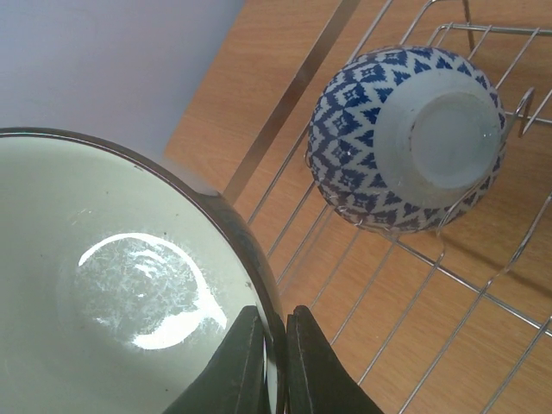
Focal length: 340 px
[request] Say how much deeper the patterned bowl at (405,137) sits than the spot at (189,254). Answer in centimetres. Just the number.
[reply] 4.7
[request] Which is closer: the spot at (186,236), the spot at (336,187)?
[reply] spot at (186,236)
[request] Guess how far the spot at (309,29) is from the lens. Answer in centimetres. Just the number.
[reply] 43.3
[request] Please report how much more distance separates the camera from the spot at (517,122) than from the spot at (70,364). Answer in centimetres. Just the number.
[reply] 11.4
